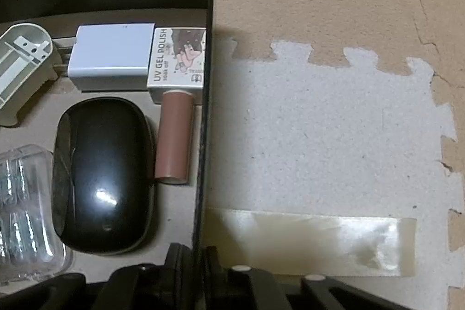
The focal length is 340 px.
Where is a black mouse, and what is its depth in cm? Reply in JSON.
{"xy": [103, 175], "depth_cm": 14.9}
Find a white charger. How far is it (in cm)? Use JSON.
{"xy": [112, 58], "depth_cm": 17.1}
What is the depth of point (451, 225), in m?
0.161
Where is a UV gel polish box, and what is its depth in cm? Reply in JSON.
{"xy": [179, 60], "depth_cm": 17.0}
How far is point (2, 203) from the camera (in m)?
0.165
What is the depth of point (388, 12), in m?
0.199
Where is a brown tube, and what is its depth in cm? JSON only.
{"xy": [173, 136], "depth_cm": 16.4}
